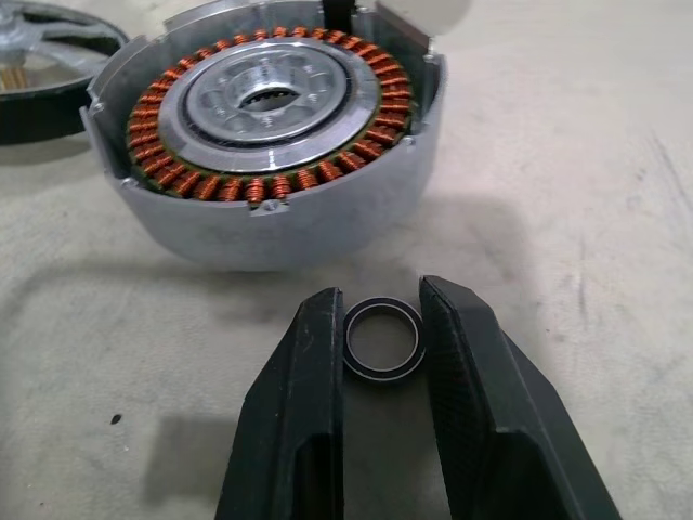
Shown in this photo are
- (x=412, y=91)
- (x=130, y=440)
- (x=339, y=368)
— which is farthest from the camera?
(x=412, y=91)

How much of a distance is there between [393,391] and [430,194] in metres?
0.059

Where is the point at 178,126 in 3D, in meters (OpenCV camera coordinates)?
(-0.044, -0.036, 0.114)

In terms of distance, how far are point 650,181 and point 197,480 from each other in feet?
0.462

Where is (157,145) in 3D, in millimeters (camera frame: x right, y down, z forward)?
(-49, -30, 111)

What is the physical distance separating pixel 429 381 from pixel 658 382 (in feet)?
0.162

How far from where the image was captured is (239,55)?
0.129 m

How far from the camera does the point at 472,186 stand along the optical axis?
0.126 m

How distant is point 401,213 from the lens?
4.50 inches

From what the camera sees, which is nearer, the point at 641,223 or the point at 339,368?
the point at 339,368

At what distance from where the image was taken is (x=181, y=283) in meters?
0.114

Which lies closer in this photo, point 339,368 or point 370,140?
point 339,368

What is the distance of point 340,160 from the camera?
105 mm

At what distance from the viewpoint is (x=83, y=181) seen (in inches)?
5.44

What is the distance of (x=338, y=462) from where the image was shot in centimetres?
6.1

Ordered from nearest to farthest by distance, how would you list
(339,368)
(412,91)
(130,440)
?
1. (339,368)
2. (130,440)
3. (412,91)

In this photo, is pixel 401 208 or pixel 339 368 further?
pixel 401 208

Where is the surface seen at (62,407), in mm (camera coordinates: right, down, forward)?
(-65, 34, 97)

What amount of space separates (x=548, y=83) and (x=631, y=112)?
2.8 cm

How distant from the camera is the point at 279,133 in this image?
0.350ft

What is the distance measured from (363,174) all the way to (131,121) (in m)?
0.073

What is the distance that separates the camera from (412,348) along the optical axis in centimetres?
9.9

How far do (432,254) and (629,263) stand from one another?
0.162ft
